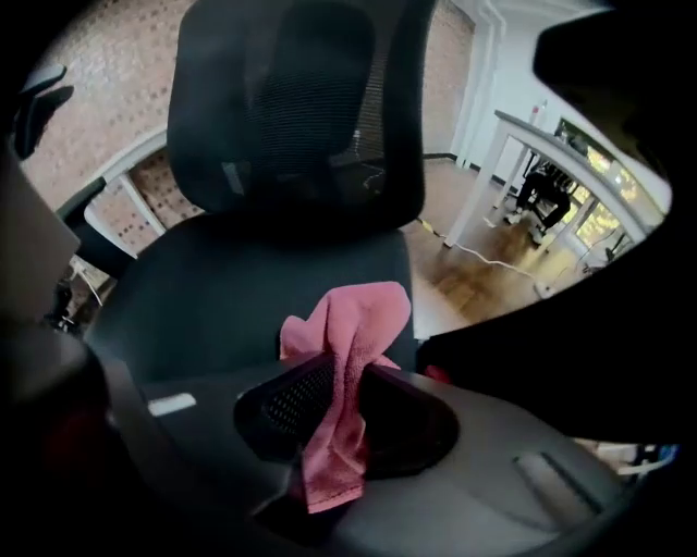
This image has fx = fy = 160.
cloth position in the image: (345, 349)
